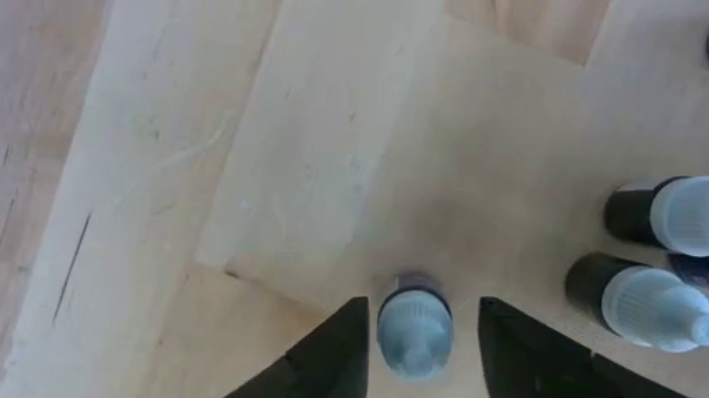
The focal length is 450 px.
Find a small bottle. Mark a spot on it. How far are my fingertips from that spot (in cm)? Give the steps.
Where the fingertips would meet: at (433, 323), depth: about 10.9 cm
Small bottle: at (654, 310), depth: about 9.1 cm
Ahead = object depth - fingertip depth = 9.1 - 10.9 = -1.8 cm
Right of the fingertips: about 4.4 cm
Down from the fingertips: about -0.6 cm
Distance = sqrt(ahead^2 + right^2 + down^2) = sqrt((-1.8)^2 + 4.4^2 + (-0.6)^2) = 4.8 cm
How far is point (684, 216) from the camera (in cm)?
9.5
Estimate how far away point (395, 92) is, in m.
0.128
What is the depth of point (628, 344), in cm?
13.2
